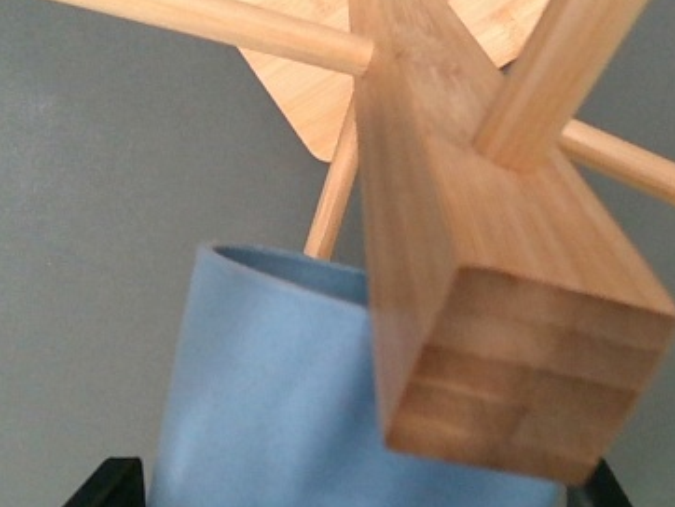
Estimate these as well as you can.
**Determine whether the cup located at (340,487) is located at a distance greater than 5 cm from the camera. (Y/N)**
Y

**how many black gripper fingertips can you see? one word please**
two

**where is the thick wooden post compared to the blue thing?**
the wooden post is next to the blue cup and partly in front of it.

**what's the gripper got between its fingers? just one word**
cup

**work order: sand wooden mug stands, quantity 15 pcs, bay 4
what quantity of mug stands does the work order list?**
15 pcs

